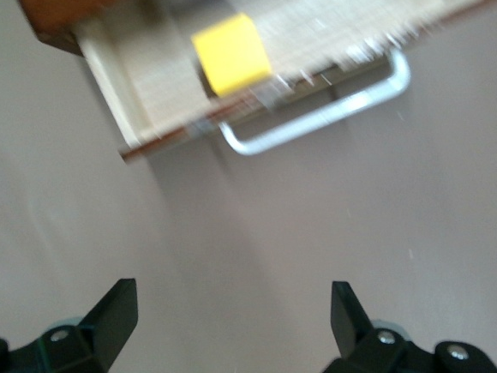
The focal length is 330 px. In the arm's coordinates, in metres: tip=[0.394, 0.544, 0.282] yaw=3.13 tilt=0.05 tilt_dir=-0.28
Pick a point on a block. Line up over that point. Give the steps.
Block: at (231, 55)
Spot straight below the gripper: (260, 190)
Error right in the image: about -0.015 m
Error up in the image: about 0.140 m
Image right, in the arm's axes = (cos(yaw), sin(yaw)) = (cos(3.13), sin(3.13)) = (-1.000, 0.012)
Image up, in the arm's axes = (-sin(yaw), cos(yaw)) = (-0.012, -1.000)
Move = error right * image right + error up * image up = -0.015 * (-1.000, 0.012) + 0.140 * (-0.012, -1.000) = (0.013, -0.140) m
New position = tip + move = (0.394, 0.544) + (0.013, -0.140) = (0.407, 0.404) m
Length of the move = sqrt(0.013^2 + (-0.140)^2) = 0.141 m
Lined up already (within 0.02 m)? 0.141 >= 0.02, so no
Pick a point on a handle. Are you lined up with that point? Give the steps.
Handle: at (326, 113)
Spot straight below the gripper: (260, 190)
Error right in the image: about 0.064 m
Error up in the image: about 0.094 m
Image right, in the arm's axes = (cos(yaw), sin(yaw)) = (cos(3.13), sin(3.13)) = (-1.000, 0.012)
Image up, in the arm's axes = (-sin(yaw), cos(yaw)) = (-0.012, -1.000)
Move = error right * image right + error up * image up = 0.064 * (-1.000, 0.012) + 0.094 * (-0.012, -1.000) = (-0.065, -0.093) m
New position = tip + move = (0.394, 0.544) + (-0.065, -0.093) = (0.329, 0.451) m
Length of the move = sqrt((-0.065)^2 + (-0.093)^2) = 0.113 m
Lined up (within 0.02 m)? 0.113 >= 0.02, so no
